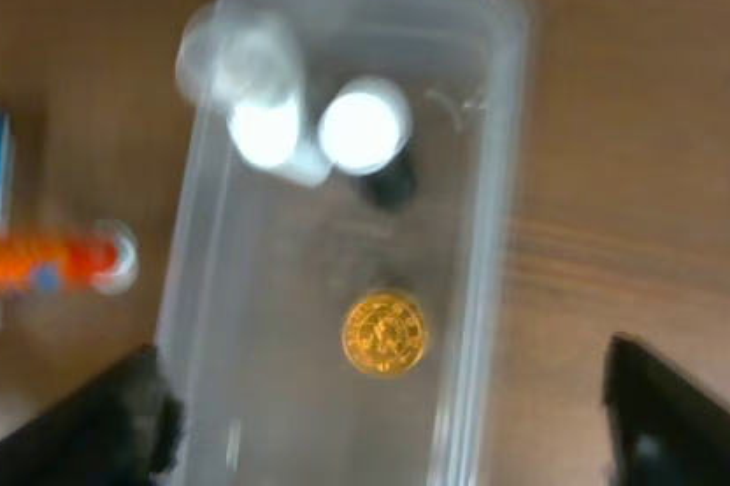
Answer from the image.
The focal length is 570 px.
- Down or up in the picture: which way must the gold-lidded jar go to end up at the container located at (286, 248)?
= up
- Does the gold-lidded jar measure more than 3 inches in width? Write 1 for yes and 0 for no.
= 0
